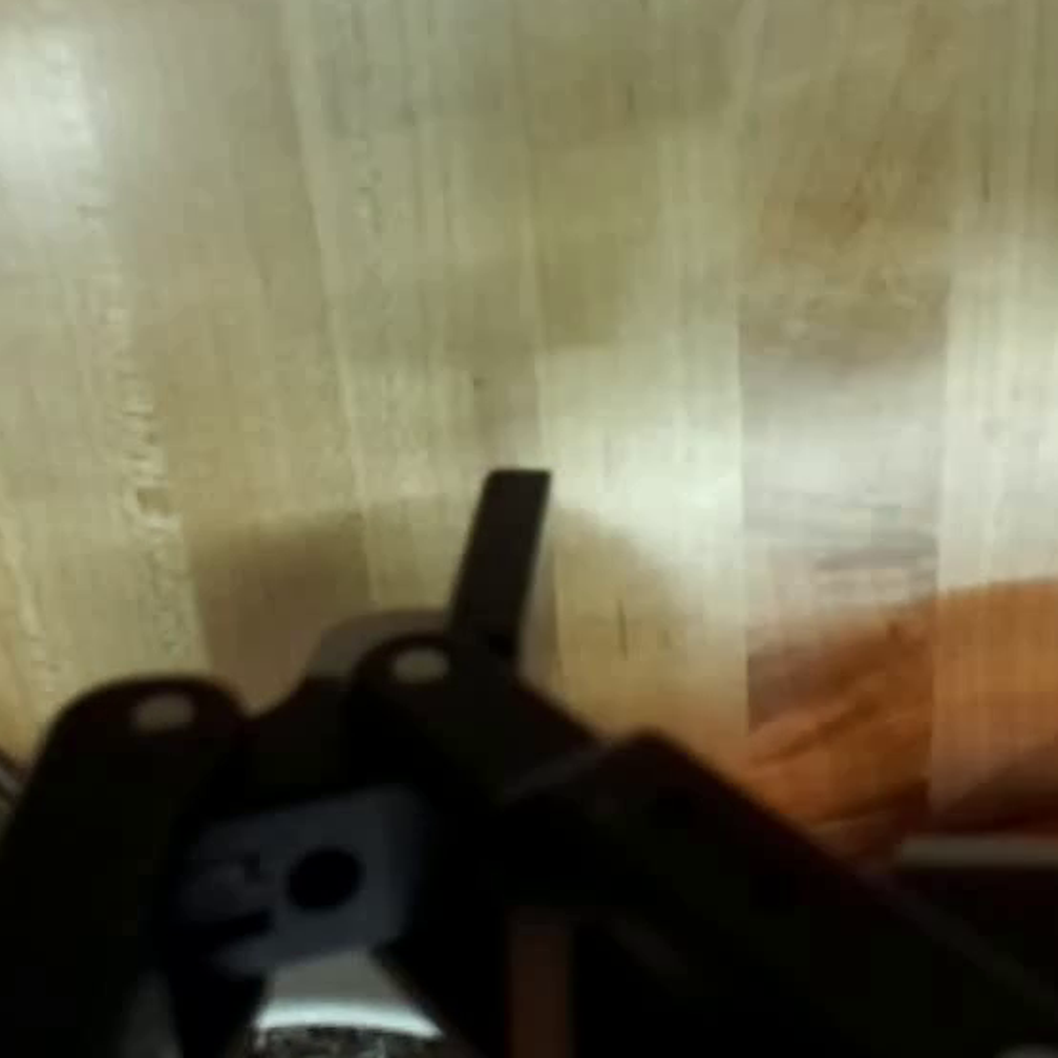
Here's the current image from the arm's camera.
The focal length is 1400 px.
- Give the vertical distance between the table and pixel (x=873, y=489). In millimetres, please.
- It's 0mm up.
